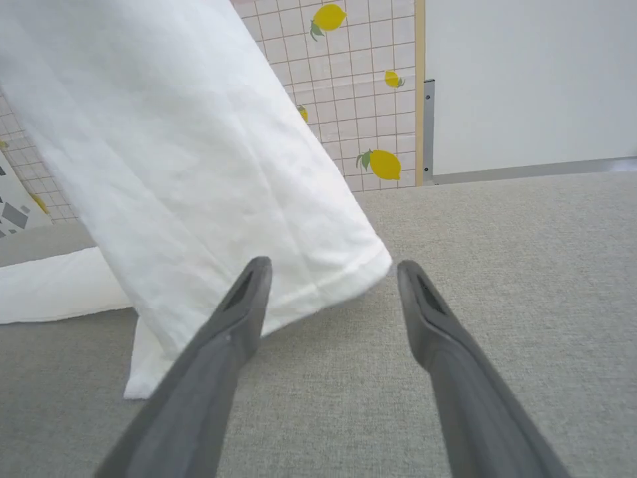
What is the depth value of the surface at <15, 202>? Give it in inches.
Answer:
Estimated at 43.5 in.
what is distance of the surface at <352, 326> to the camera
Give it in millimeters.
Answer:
Somewhere near 223 mm.
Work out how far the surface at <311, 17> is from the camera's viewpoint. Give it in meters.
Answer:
I'd estimate 0.714 m.
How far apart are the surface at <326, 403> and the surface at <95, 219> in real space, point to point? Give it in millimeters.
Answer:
159 mm
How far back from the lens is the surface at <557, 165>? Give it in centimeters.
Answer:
About 100.5 cm from the camera.
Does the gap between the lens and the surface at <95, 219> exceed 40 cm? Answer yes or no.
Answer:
no
